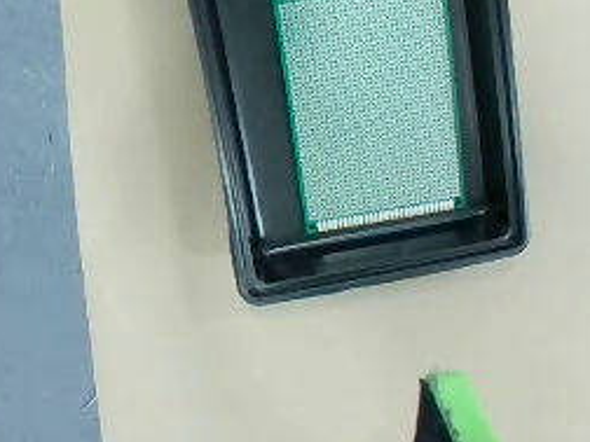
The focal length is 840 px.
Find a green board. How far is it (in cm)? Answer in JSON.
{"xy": [366, 43], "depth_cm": 37.9}
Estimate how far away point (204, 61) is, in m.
0.35
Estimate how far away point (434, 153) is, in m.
0.39
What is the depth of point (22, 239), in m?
1.38
